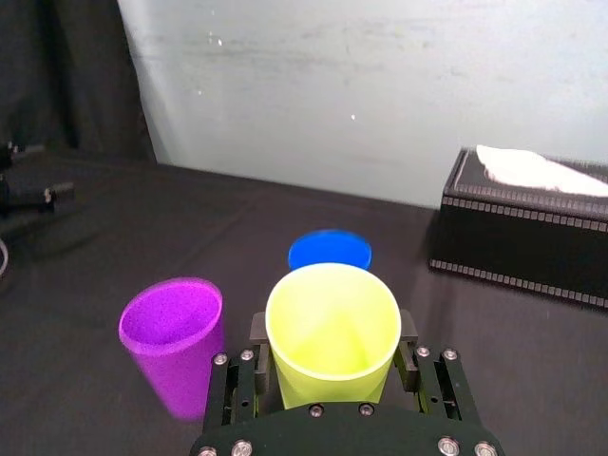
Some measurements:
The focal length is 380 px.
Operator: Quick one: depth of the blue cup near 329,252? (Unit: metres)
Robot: The blue cup near 329,252 sits about 0.318 m away.
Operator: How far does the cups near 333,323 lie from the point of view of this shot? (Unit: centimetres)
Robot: Roughly 18.9 cm.
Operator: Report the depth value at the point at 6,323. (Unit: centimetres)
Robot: Somewhere near 35.0 cm.
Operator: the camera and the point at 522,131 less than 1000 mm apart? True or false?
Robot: true
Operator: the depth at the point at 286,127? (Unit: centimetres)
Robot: I'd say 85.3 cm.
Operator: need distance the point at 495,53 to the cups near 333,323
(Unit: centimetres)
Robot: 61.3 cm or so.
